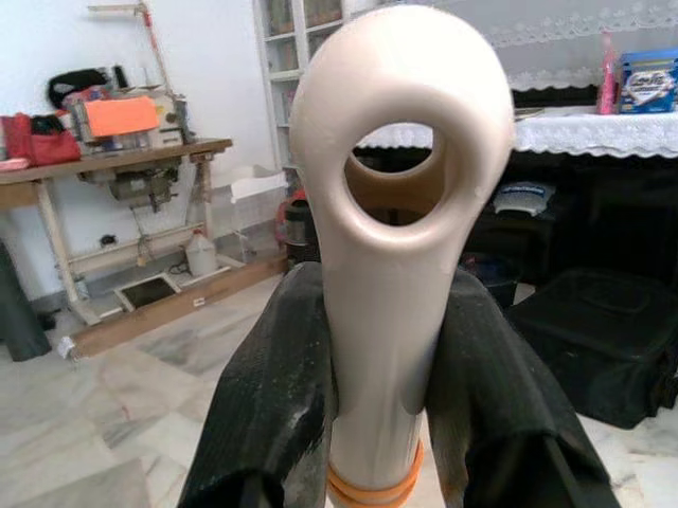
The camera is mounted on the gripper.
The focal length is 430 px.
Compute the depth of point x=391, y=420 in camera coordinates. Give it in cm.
8.1 centimetres
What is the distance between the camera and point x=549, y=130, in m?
1.296 metres
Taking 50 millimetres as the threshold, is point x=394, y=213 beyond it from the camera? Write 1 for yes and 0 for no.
1
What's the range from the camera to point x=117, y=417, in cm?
119.8 centimetres
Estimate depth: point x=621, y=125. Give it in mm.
1182 millimetres
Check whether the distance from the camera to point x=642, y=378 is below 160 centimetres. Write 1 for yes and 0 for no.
1
